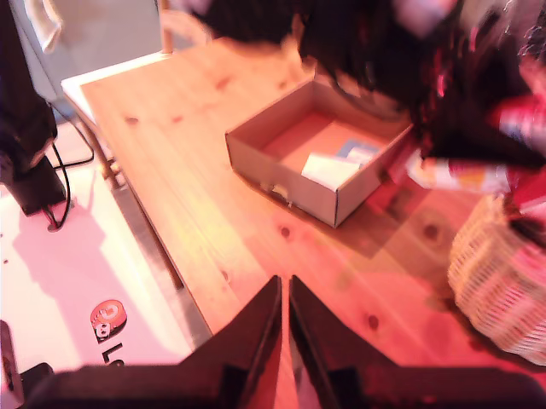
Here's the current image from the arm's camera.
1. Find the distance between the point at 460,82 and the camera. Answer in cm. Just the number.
26.6
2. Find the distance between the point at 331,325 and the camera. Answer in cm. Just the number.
9.4
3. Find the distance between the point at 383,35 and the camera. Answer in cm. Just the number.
25.9
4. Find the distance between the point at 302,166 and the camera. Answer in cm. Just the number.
58.8
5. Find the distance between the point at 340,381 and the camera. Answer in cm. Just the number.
6.4
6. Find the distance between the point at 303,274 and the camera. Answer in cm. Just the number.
46.0
